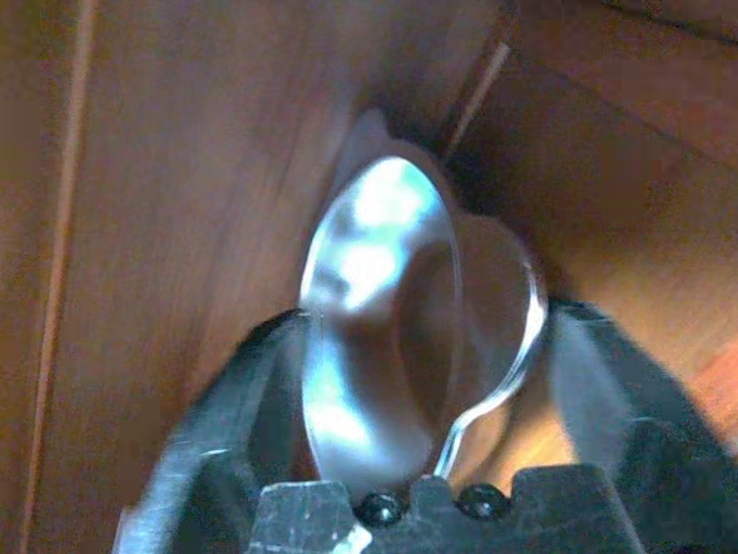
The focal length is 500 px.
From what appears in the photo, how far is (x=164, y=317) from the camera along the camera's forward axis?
23.2cm

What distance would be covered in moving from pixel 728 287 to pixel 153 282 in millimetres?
205

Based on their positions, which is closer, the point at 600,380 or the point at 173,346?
the point at 600,380

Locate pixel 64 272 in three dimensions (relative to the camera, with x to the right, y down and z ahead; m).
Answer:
(-0.126, -0.002, 0.201)

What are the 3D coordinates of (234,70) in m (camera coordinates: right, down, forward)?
(-0.047, -0.073, 0.173)

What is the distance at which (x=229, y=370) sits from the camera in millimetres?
90

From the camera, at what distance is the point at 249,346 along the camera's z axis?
3.88 inches

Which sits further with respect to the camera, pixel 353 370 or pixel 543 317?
pixel 353 370

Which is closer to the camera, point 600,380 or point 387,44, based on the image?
point 600,380

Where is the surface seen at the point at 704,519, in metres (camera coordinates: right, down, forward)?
(0.044, 0.032, 0.066)

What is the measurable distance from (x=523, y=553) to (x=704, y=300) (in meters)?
0.068

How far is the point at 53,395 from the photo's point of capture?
0.789 ft

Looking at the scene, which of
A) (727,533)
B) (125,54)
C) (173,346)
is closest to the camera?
(727,533)

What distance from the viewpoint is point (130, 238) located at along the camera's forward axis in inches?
7.93

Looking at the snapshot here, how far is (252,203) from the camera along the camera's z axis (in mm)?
208

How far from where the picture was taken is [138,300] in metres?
0.222

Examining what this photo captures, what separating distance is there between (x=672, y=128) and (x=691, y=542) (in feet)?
0.275

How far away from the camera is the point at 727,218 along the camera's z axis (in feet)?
0.317

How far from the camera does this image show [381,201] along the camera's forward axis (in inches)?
7.10

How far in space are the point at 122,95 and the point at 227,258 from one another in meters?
0.081

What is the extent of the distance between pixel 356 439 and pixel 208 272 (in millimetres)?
101

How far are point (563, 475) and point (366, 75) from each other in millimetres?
160

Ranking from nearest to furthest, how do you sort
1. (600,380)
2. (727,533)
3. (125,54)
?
(727,533), (600,380), (125,54)
